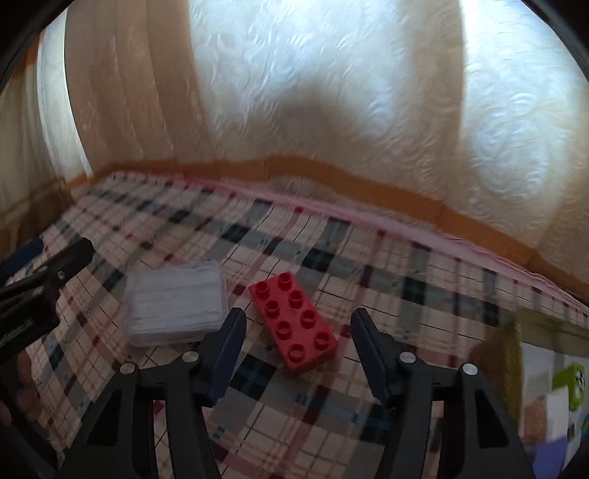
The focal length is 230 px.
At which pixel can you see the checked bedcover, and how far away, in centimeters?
[423,280], 17.0 centimeters

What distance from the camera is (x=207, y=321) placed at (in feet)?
0.411

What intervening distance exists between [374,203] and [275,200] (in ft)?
0.355

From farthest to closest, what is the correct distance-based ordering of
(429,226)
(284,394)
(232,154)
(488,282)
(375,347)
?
(232,154) > (429,226) > (488,282) > (284,394) > (375,347)

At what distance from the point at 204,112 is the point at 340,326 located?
0.264 m

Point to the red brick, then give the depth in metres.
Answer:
[295,322], 0.127 metres

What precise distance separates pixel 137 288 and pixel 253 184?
0.186m

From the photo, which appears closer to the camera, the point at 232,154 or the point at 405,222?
the point at 405,222

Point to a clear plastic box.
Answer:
(175,304)

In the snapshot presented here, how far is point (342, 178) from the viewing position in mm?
236

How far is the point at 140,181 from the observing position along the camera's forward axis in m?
0.315

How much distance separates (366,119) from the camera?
0.173 m

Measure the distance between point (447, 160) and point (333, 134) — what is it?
4.62 inches

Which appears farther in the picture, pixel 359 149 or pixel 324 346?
pixel 359 149

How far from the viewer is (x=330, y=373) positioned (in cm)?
12.1

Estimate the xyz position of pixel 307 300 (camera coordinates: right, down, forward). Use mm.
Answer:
(6, 29, 138)

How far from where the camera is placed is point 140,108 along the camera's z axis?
9.28 inches

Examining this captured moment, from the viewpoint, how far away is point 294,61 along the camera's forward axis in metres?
0.174

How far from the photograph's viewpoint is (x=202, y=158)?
267mm

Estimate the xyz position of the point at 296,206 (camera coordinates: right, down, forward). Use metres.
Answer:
(-0.001, -0.050, 0.236)
